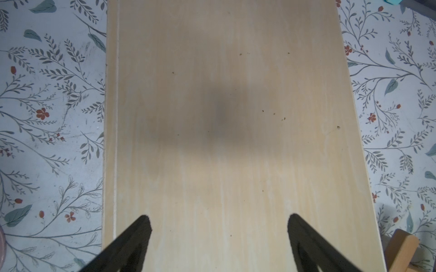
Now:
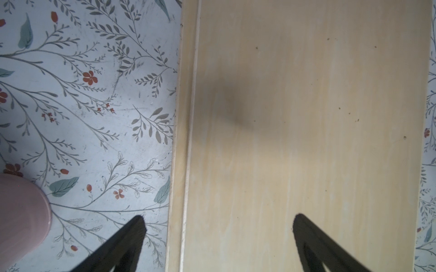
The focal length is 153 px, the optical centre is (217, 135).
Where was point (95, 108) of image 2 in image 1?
[47, 139]
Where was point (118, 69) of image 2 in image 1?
[66, 103]
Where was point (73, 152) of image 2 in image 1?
[27, 181]
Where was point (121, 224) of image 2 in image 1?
[74, 248]
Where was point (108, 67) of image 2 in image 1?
[58, 103]
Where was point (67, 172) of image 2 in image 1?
[21, 201]
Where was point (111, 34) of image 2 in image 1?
[60, 76]
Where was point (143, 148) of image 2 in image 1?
[92, 169]
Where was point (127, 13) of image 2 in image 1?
[73, 58]
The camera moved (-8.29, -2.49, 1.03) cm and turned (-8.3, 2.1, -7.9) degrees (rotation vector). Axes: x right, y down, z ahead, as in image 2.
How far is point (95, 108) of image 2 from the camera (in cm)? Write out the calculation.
Same point in image 1: (47, 139)
Lens distortion: small
Without the rotation = (47, 139) rotated by (8.3, -2.1, 7.9) degrees = (33, 91)
Shift in x = 33 - 95 = -62 px
Pixels from centre = 33 - 217 = -184 px
Depth = (focal length * move right - pixels from centre * move ahead) / shift = (153 * (-8.29) - (-184) * 1.03) / (-62) = (-1268.37 - (-189.52)) / (-62) = -1078.85 / (-62) = 17.4 cm
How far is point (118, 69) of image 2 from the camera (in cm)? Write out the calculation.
Same point in image 1: (66, 103)
Lens distortion: small
Without the rotation = (66, 103) rotated by (8.3, -2.1, 7.9) degrees = (54, 54)
Shift in x = 54 - 118 = -64 px
Pixels from centre = 54 - 217 = -163 px
Depth = (focal length * move right - pixels from centre * move ahead) / shift = (153 * (-8.29) - (-163) * 1.03) / (-64) = (-1268.37 - (-167.89)) / (-64) = -1100.48 / (-64) = 17.2 cm
